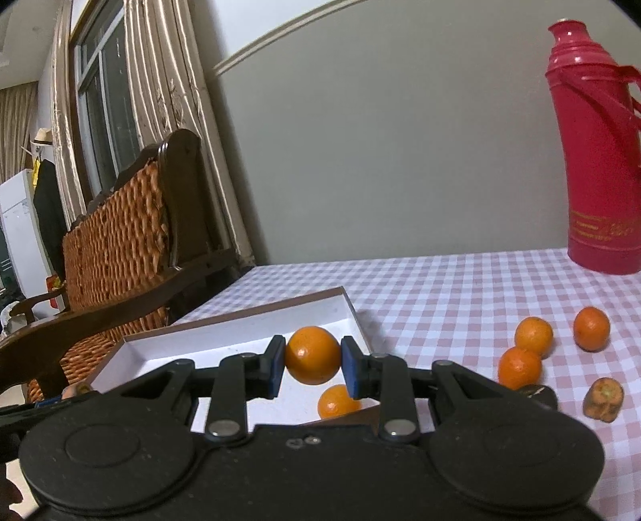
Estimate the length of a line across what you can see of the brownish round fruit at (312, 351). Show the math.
Actual span: about 2.8 cm
Endpoints: (312, 326), (312, 384)
Span in the image = 384 - 326 = 58 px
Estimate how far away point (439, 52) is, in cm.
39.0
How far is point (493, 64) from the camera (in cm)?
34.9
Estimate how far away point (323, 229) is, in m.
0.662
